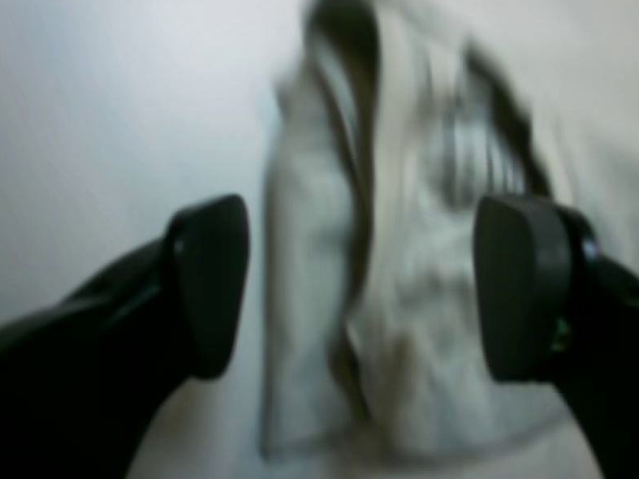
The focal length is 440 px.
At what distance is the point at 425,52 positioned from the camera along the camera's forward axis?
0.22 meters

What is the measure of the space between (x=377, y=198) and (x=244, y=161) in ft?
0.20

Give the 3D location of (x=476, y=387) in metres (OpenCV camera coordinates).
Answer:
(0.082, 0.077, 0.220)

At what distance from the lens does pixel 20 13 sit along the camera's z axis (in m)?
0.17

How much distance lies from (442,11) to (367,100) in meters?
0.07

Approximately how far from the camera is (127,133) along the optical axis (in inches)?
7.08

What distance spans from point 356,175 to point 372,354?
84mm

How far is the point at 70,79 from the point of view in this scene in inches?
6.92

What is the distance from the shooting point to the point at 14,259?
6.66 inches

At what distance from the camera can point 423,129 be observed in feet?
0.71

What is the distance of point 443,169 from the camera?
0.723 feet

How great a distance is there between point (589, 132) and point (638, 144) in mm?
46

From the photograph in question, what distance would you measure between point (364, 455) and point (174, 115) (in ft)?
0.57

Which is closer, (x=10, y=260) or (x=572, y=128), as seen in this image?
(x=10, y=260)

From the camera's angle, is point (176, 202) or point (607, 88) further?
point (607, 88)

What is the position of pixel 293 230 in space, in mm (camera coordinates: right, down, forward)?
(-11, -4, 192)

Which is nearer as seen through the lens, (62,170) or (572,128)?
(62,170)

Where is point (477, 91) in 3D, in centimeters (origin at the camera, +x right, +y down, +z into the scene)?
(8.5, -7.9, 22.9)

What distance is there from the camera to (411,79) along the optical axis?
8.50 inches

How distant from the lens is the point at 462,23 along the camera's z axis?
228 mm

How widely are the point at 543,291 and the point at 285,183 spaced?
0.14 metres
